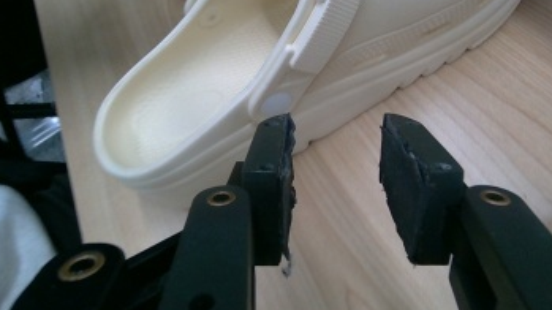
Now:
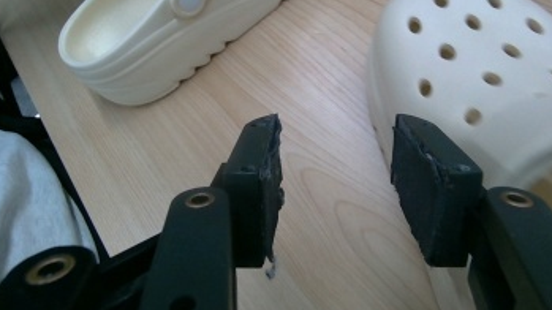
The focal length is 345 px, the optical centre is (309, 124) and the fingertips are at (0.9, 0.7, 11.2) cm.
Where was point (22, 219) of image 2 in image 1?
out of view
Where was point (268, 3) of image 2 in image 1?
[376, 95]
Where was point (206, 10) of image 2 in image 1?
[294, 110]
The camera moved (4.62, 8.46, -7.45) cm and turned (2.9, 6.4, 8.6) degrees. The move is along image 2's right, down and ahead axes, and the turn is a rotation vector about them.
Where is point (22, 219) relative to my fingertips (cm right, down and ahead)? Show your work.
Match in image 1: out of view, so can't triangulate
Depth by eye ~ 22.7 cm
Right of the camera ~ -19.1 cm
Down from the camera ~ 6.3 cm
Offset = (right, down, depth) - fingertips = (-19.1, 6.3, 22.7) - (0.9, 0.7, 11.2) = (-20.0, 5.6, 11.5) cm
Would the fingertips close on that exact spot? no
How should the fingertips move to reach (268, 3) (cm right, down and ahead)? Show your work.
Match in image 1: (376, 95)
Lens distortion: small
Without the rotation = (376, 95) rotated by (-2.9, -6.4, -8.6) degrees = (333, 106)
Disparity in y = 106 - 3 = 103 px
Pixels from centre = 106 - 124 = -18 px
Depth = (focal length * move down - pixels from centre * move ahead) / disparity = (345 * 8.46 - (-18) * (-7.45)) / 103 = (2918.7 - 134.1) / 103 = 2784.6 / 103 = 27.0 cm
Right of the camera = (x - centre x) * depth / focal length = (268 - 309) * 27.0 / 345 = -3.2 cm
Down from the camera = (y - centre y) * depth / focal length = (3 - 124) * 27.0 / 345 = -9.5 cm
Offset = (right, down, depth) - fingertips = (-3.2, -9.5, 27.0) - (0.9, 0.7, 11.2) = (-4.1, -10.2, 15.8) cm
Would the fingertips close on that exact spot? no
